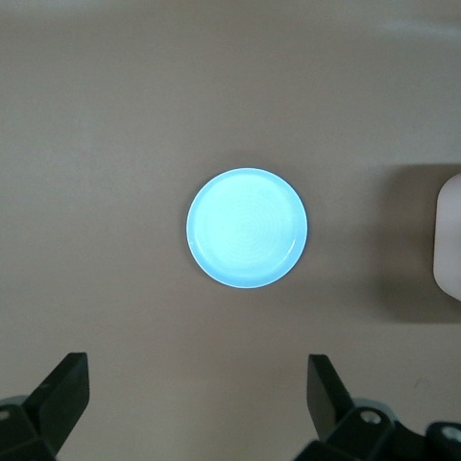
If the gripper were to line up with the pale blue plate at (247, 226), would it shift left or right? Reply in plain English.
With respect to the fingers, the pale blue plate at (247, 226) is located on the right.

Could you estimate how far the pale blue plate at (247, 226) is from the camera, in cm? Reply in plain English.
Seen from the camera, the pale blue plate at (247, 226) lies at a depth of 58.7 cm.

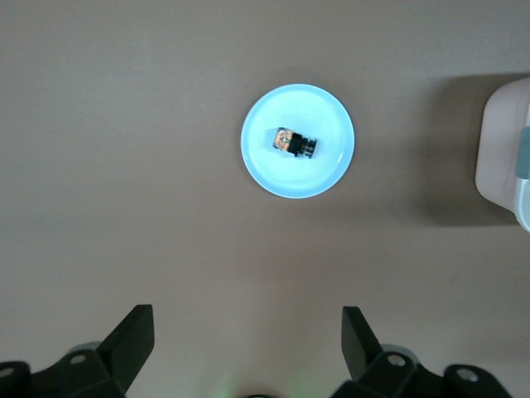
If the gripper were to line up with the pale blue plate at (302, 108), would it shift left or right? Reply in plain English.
With respect to the fingers, the pale blue plate at (302, 108) is located on the right.

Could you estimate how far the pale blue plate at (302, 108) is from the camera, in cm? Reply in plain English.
Seen from the camera, the pale blue plate at (302, 108) lies at a depth of 52.5 cm.

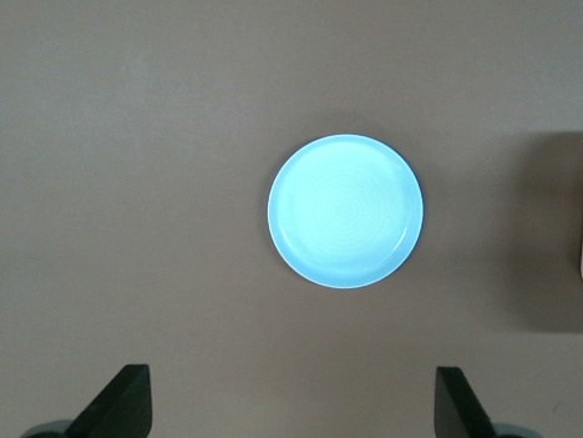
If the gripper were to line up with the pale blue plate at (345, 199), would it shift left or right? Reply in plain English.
With respect to the fingers, the pale blue plate at (345, 199) is located on the right.

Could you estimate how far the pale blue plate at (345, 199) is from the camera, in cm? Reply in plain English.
Seen from the camera, the pale blue plate at (345, 199) lies at a depth of 59.0 cm.

